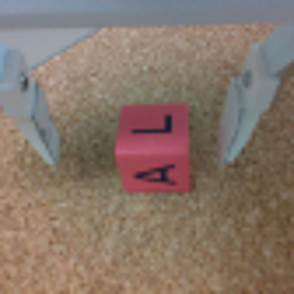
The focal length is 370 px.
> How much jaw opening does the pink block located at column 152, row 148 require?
Approximately 3.4 cm.
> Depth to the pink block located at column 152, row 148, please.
Close to 17.6 cm.
